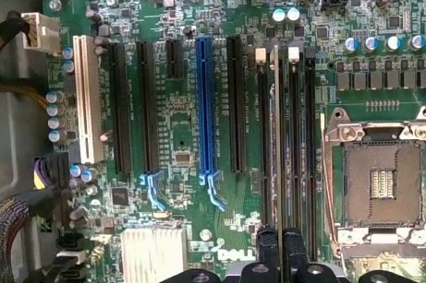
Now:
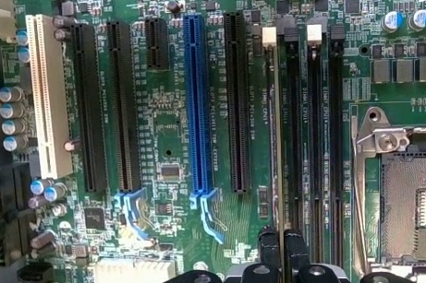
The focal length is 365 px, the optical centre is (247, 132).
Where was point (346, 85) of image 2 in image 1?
[317, 91]
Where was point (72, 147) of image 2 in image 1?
[106, 138]
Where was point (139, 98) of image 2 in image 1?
[159, 100]
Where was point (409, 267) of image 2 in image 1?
[366, 229]
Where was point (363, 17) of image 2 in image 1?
[330, 41]
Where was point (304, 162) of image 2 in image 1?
[286, 150]
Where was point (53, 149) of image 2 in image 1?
[91, 140]
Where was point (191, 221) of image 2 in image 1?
[199, 197]
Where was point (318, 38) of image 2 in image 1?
[296, 56]
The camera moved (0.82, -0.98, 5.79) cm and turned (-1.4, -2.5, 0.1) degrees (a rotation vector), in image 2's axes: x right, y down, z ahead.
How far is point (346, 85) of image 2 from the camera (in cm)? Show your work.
In image 1: (317, 91)
Lens distortion: small
With the camera's turn undone = (317, 91) rotated by (1.4, 2.5, -0.1) degrees = (334, 81)
Disparity in x = 334 - 346 = -12 px
Pixels from centre = 334 - 247 = 87 px
Depth = (focal length * move right - pixels from centre * move ahead) / disparity = (365 * 0.82 - 87 * 5.79) / (-12) = (299.3 - 503.73) / (-12) = -204.43 / (-12) = 17.0 cm
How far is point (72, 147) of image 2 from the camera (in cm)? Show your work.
In image 1: (106, 138)
Lens distortion: small
With the camera's turn undone = (106, 138) rotated by (1.4, 2.5, -0.1) degrees = (124, 129)
Disparity in x = 124 - 72 = 52 px
Pixels from centre = 124 - 247 = -123 px
Depth = (focal length * move right - pixels from centre * move ahead) / disparity = (365 * 0.82 - (-123) * 5.79) / 52 = (299.3 - (-712.17)) / 52 = 1011.47 / 52 = 19.5 cm
